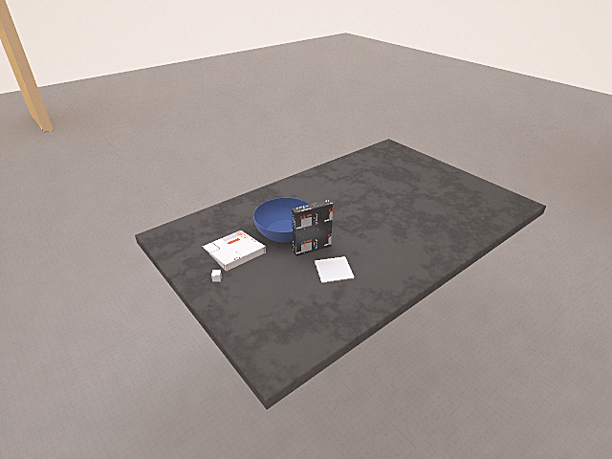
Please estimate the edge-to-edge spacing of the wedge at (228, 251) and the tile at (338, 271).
124 mm
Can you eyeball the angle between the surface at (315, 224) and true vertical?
0°
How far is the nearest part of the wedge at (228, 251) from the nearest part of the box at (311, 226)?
67 mm
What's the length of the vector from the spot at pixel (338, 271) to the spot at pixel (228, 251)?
276 mm
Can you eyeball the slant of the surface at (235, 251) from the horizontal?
9°
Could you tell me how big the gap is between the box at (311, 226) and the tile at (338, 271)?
35 mm
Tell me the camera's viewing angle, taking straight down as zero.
54°
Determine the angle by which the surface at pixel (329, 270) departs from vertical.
90°
